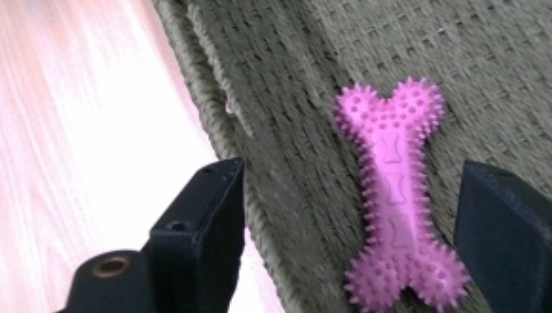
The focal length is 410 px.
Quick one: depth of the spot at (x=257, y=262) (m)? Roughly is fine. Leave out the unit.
0.24
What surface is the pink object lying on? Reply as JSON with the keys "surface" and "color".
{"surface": "woven fabric mat or rug", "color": "dark greyish green"}
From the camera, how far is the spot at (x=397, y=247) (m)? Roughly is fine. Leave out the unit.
0.19
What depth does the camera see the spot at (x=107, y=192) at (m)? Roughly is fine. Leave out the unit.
0.28
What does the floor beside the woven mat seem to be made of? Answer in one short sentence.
It seems to be made of light wood or a wood-look material.
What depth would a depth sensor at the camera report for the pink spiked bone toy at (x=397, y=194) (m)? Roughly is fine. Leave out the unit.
0.19
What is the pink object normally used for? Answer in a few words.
For a dog to chew on
